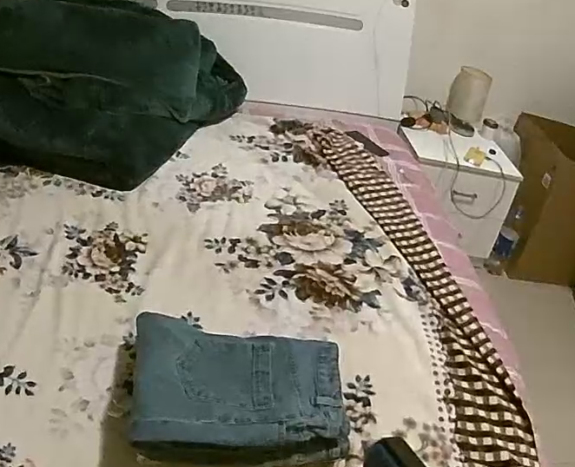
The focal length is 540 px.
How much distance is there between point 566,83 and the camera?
205.6 centimetres

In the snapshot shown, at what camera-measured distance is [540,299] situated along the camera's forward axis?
2049 millimetres

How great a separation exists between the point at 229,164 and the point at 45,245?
22.44 inches

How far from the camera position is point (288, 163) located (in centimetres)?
148.4

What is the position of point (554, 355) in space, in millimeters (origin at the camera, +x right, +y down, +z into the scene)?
(1042, 416, 1808)

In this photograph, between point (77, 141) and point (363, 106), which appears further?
point (363, 106)

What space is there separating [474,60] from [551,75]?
399 mm

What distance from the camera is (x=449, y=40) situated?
76.44 inches

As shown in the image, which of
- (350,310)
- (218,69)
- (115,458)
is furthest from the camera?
(218,69)

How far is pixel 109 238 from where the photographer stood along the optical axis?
1.08 metres

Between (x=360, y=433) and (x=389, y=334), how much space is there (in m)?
0.24

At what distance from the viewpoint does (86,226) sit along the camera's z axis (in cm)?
109.4

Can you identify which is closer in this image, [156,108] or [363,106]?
[156,108]

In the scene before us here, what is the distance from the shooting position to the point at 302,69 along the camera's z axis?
5.974ft

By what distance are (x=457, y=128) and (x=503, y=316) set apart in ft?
2.35

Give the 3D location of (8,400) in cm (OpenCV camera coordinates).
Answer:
(-42.3, 25.9, 70.9)

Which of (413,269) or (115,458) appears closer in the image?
(115,458)

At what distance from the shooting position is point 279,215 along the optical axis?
4.134ft

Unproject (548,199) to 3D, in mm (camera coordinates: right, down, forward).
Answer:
(1007, -146, 1855)

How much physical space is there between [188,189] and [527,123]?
1490 millimetres

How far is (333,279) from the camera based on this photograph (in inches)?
43.40

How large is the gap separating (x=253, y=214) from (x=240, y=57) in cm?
77.7

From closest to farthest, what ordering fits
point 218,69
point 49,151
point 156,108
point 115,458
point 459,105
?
point 115,458, point 49,151, point 156,108, point 218,69, point 459,105
